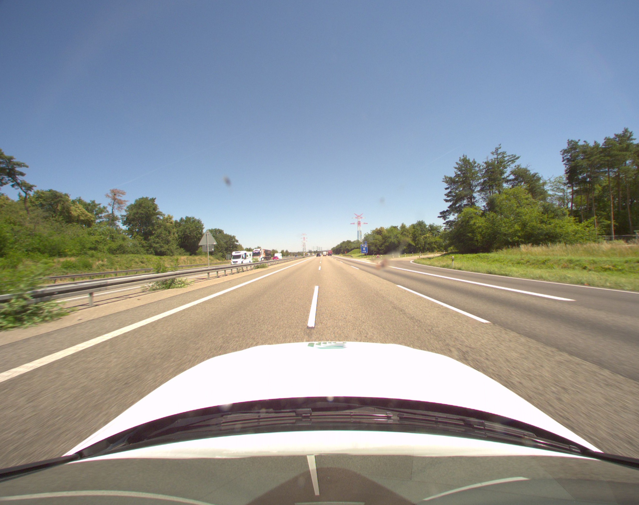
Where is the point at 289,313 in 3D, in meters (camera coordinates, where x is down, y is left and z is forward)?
(1.56, 0.87, 6.11)

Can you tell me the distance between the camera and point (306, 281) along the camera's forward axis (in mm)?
13224

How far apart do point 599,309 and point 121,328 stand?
11.2m

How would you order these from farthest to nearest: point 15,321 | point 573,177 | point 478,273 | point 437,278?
1. point 573,177
2. point 478,273
3. point 437,278
4. point 15,321

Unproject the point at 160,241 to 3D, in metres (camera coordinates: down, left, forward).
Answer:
(-2.58, 46.45, 67.79)

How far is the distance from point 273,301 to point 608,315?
8.41 metres

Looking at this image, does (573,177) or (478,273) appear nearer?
(478,273)

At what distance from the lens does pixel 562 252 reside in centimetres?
2137

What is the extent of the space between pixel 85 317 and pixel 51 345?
2.28 m

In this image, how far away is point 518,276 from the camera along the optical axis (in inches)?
545

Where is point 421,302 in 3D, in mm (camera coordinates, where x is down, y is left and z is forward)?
(1536, -2954, 7246)

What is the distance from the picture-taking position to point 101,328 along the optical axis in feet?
16.7

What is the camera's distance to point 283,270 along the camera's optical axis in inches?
888

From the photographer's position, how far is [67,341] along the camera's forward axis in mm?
4300

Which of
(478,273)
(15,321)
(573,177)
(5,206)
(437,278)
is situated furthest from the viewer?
(5,206)

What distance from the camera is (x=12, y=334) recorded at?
15.7 ft

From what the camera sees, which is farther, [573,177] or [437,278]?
[573,177]

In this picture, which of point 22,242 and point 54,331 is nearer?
point 54,331

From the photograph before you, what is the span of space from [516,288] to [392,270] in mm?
10538

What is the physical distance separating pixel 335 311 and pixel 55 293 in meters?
7.46

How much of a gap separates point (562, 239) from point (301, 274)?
112 feet

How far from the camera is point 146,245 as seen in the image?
221 feet

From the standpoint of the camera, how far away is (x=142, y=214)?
67.2m
